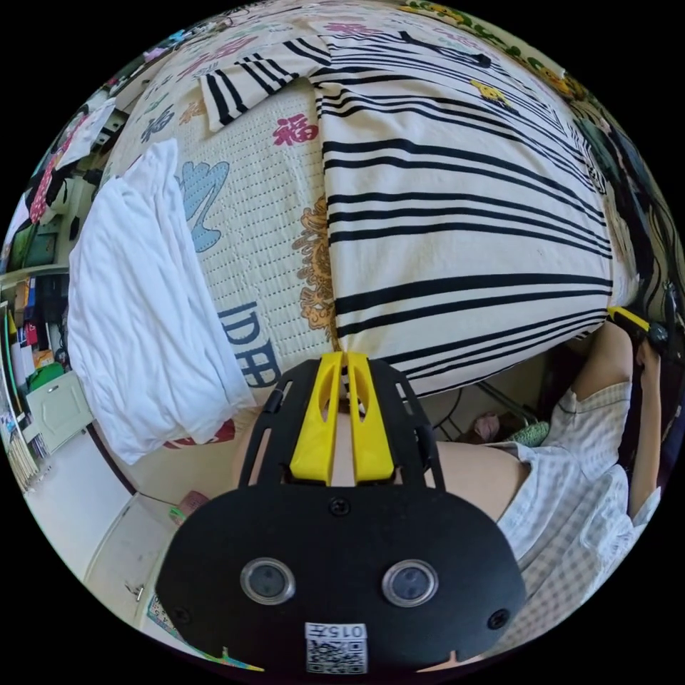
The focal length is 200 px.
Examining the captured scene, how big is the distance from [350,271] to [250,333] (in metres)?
0.117

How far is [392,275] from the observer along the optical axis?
0.181 meters

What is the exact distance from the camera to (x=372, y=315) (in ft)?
0.626

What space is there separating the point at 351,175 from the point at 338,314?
14.2 centimetres

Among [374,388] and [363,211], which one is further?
[363,211]

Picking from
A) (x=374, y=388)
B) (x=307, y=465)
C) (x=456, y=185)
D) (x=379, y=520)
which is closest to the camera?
(x=379, y=520)

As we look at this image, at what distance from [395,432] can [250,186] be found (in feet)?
0.809

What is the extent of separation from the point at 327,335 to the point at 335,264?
69 mm

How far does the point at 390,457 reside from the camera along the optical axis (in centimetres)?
6.5

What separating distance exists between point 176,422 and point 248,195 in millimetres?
257

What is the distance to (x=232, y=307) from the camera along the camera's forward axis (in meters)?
0.185

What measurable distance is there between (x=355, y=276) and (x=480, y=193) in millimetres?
182

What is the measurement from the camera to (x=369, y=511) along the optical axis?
1.74 inches

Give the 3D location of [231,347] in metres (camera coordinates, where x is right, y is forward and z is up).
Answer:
(-0.120, 0.194, 0.002)

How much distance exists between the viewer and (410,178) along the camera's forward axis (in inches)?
6.10

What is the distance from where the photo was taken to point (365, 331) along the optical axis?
194 millimetres

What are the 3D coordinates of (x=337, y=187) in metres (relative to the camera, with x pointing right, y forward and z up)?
(-0.008, 0.157, 0.156)

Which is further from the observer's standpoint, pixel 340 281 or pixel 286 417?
pixel 340 281

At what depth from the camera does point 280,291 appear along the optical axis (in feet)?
0.606

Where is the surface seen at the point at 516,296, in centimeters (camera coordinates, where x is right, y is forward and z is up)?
(21.0, 18.9, 6.5)

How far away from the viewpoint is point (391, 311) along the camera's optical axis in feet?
0.623

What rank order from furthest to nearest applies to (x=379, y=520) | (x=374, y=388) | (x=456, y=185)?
(x=456, y=185), (x=374, y=388), (x=379, y=520)
